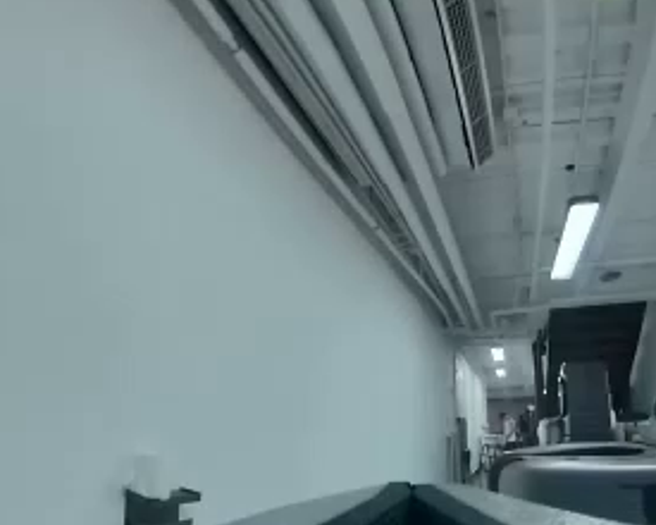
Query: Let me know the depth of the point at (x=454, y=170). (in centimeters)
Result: About 223.4 cm
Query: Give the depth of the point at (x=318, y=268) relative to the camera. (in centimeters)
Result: About 175.3 cm
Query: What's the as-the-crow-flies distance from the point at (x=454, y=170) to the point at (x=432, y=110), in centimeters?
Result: About 72.2 cm
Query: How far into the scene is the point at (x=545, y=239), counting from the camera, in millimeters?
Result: About 2775 mm
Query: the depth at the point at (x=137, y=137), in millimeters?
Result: About 935 mm
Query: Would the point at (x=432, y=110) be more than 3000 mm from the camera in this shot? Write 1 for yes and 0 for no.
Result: 0
